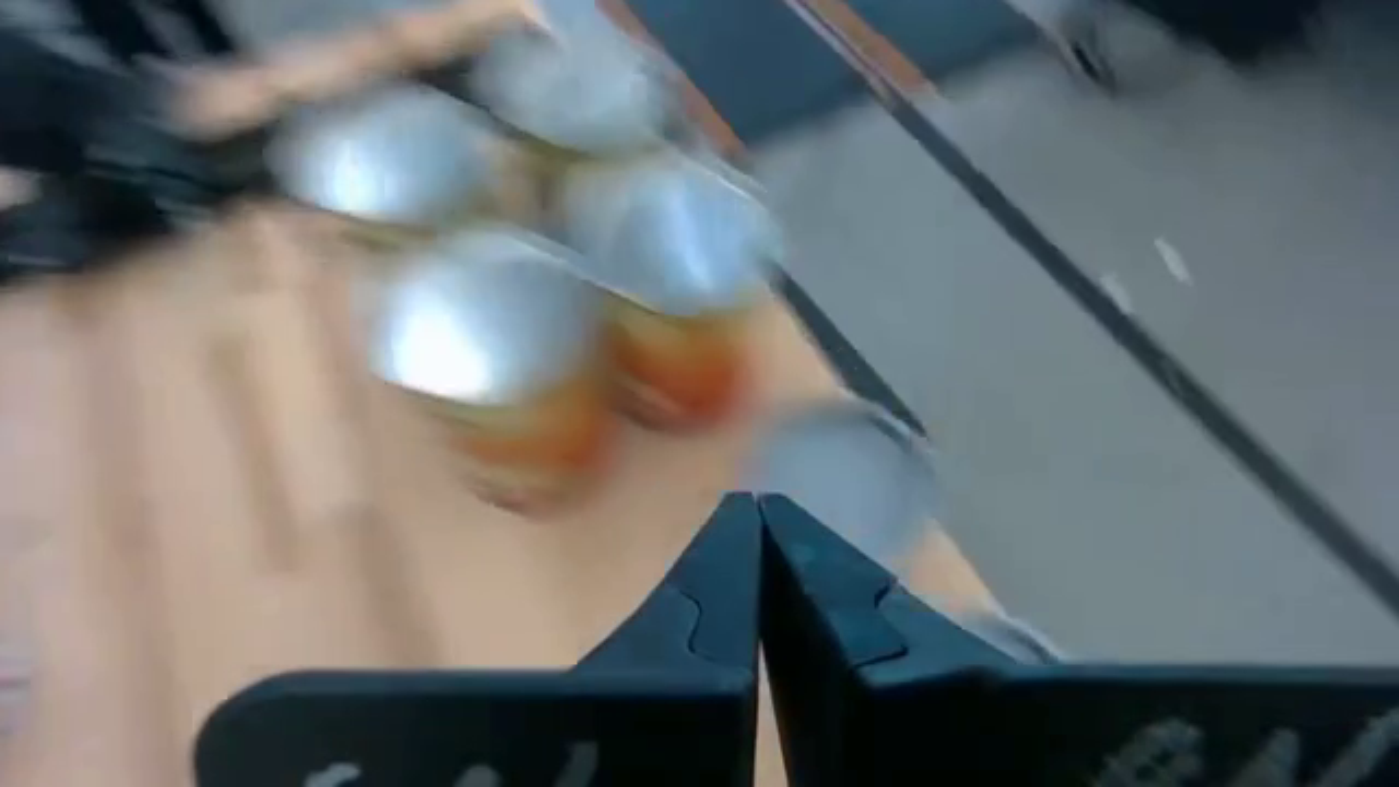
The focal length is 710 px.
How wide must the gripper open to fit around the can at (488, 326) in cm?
6.3 cm

